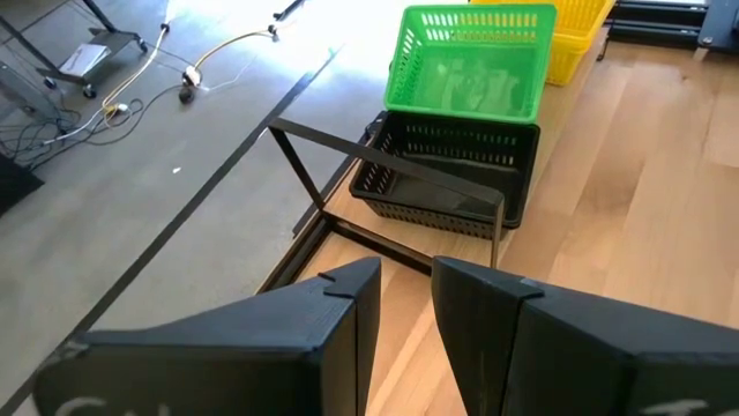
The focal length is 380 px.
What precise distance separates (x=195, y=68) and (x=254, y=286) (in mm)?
1632

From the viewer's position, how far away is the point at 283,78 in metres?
2.05

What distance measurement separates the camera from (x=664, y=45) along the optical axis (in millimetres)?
497

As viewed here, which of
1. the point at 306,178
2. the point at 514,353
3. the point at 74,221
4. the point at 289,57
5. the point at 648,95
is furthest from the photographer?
the point at 289,57

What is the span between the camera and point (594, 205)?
392 mm

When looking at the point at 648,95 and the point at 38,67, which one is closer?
the point at 648,95

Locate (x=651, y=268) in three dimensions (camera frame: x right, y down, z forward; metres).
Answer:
(0.260, 0.055, 0.343)

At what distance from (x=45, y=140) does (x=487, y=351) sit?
9.544 ft

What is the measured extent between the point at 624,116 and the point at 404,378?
39.8 cm

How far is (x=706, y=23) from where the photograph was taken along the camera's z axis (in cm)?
48.4

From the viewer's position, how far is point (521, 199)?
353 mm

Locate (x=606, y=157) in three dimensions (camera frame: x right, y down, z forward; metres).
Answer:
(0.266, -0.059, 0.420)

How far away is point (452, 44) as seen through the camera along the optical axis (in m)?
0.48

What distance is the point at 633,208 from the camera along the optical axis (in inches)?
14.93

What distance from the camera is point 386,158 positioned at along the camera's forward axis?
10.20 inches

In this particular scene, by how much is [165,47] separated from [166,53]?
85 millimetres

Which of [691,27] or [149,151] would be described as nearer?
[691,27]

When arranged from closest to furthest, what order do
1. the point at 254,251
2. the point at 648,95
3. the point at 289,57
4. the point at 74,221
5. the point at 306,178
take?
the point at 306,178, the point at 648,95, the point at 254,251, the point at 74,221, the point at 289,57

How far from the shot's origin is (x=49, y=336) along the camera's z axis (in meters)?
1.41

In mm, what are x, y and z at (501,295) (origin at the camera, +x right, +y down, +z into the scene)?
(24, 16, 68)

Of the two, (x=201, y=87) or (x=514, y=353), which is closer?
(x=514, y=353)

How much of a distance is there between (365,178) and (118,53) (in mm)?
3118

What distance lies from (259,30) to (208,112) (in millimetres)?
767
